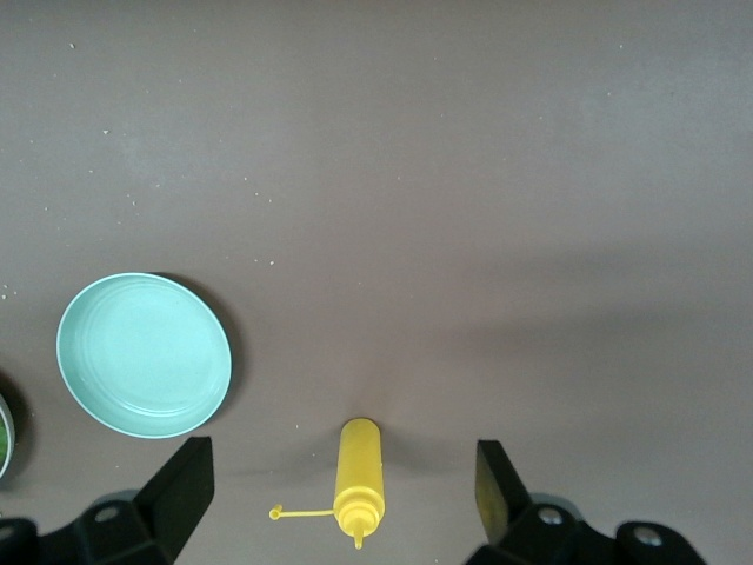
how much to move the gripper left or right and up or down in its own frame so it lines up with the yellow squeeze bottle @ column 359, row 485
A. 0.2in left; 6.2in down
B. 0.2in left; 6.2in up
A
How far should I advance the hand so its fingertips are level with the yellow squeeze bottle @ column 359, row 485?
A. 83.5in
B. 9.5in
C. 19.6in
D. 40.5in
B
